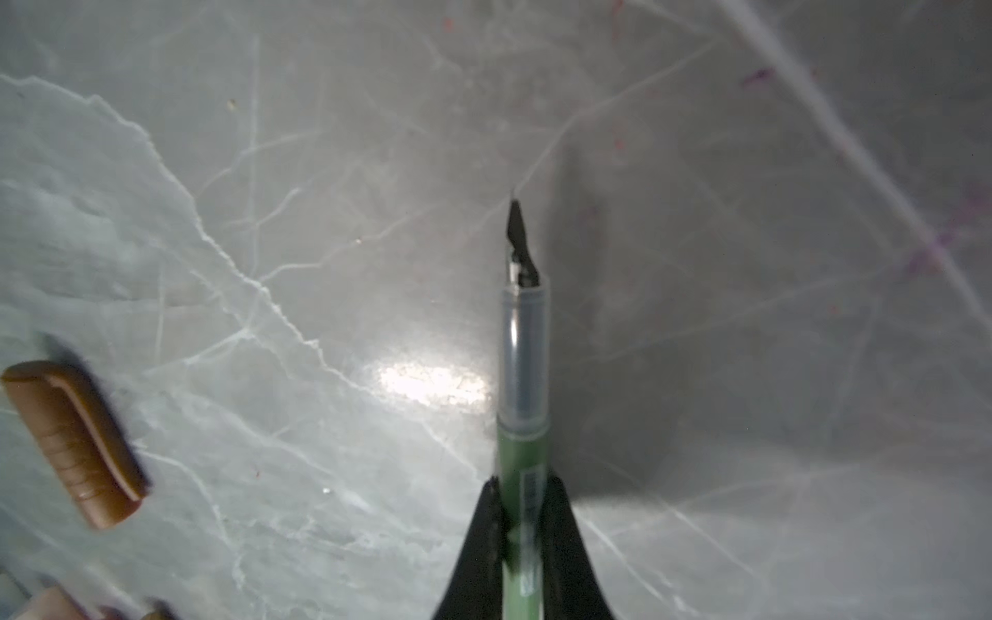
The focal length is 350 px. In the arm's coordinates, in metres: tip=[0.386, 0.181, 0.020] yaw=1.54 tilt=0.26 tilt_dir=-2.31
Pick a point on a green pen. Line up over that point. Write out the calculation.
Green pen: at (518, 573)
Spot straight below the gripper: (512, 497)
Offset right in the image ≈ 0.004 m
Offset up in the image ≈ -0.005 m
Image right, in the arm's axes = (cos(yaw), sin(yaw)) = (cos(1.54), sin(1.54)) = (0.031, 1.000)
Image up, in the arm's axes = (-sin(yaw), cos(yaw)) = (-1.000, 0.031)
Move = offset right · image right + offset up · image up = 0.004 · (0.031, 1.000) + (-0.005) · (-1.000, 0.031) = (0.005, 0.004) m
New position = tip + move = (0.386, 0.181) + (0.005, 0.004) = (0.391, 0.185) m
Length of the move = √(0.005² + 0.004²) = 0.006 m
Lined up already (within 0.02 m)? 0.006 < 0.02, so yes
